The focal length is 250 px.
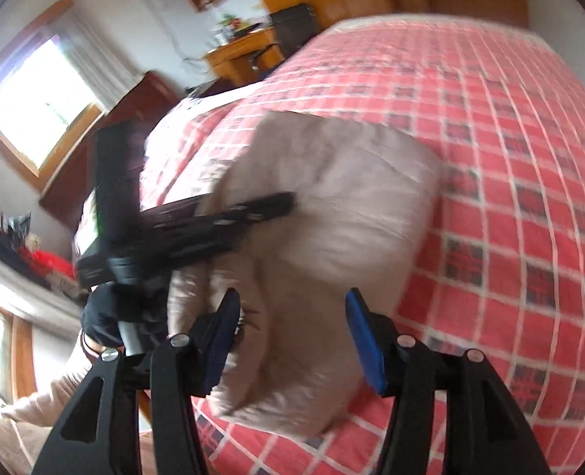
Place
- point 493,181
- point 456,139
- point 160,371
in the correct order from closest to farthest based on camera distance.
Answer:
1. point 160,371
2. point 493,181
3. point 456,139

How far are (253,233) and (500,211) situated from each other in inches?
10.11

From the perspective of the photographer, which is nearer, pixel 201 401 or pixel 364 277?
pixel 364 277

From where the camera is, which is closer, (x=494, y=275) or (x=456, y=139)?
(x=494, y=275)

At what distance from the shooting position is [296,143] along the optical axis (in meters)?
0.213

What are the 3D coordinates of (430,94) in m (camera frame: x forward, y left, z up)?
(0.322, -0.241, 0.245)

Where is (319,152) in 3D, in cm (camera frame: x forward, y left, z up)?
(20.9, -2.4, 7.6)

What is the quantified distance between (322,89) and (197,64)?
3.010 metres

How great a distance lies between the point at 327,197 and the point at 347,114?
0.853ft

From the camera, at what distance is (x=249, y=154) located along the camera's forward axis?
208mm

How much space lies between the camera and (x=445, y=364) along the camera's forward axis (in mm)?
65

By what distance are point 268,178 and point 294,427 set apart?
19.7cm

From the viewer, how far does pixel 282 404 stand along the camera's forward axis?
0.136 m

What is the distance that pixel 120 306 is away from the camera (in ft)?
0.434

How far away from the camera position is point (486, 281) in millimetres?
174

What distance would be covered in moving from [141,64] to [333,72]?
2.727 m

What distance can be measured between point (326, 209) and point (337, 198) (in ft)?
0.041

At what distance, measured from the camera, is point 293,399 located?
0.138m

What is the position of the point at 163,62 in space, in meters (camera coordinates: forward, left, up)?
(2.051, 1.529, 2.050)

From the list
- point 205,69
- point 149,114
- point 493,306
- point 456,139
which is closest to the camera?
point 493,306

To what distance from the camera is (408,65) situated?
39.3 centimetres

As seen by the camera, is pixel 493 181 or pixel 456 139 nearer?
pixel 493 181

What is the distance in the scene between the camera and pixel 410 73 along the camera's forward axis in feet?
1.225
